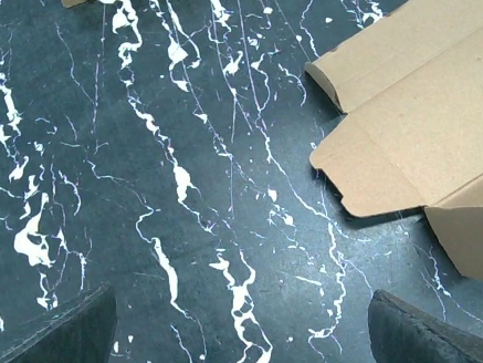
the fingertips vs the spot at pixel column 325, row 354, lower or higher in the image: Higher.
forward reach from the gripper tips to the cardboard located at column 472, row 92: 7.9 inches.
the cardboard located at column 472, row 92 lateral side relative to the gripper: Right.
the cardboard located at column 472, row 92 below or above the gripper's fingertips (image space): Above.
